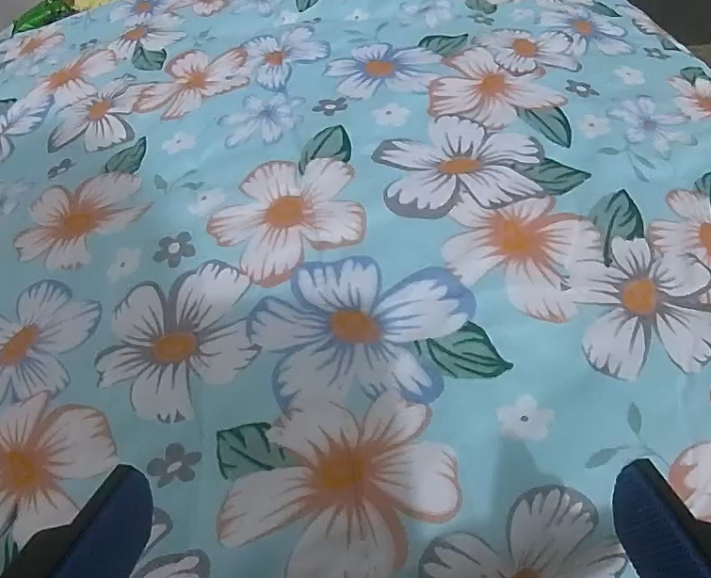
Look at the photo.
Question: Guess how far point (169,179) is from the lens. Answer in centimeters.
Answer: 27.1 cm

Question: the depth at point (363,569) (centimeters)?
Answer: 14.6 cm

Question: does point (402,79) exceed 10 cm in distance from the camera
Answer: Yep

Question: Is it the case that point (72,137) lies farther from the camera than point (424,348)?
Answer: Yep

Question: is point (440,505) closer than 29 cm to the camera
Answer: Yep

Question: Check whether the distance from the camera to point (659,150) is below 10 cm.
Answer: Nope

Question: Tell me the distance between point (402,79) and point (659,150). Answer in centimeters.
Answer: 14.2 cm

